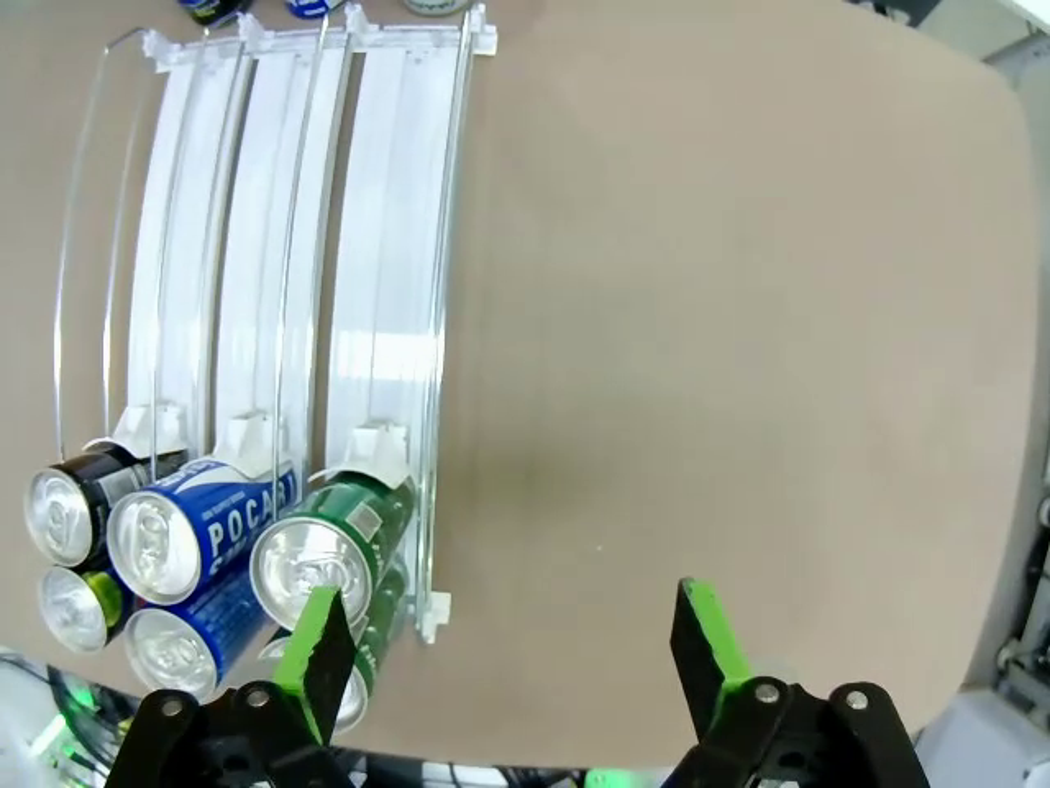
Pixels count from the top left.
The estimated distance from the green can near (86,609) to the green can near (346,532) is 16.9 cm.
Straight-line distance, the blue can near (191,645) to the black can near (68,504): 9.7 cm.
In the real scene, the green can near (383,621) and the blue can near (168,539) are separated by 11.0 cm, point to point.
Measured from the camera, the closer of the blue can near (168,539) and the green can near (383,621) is the blue can.
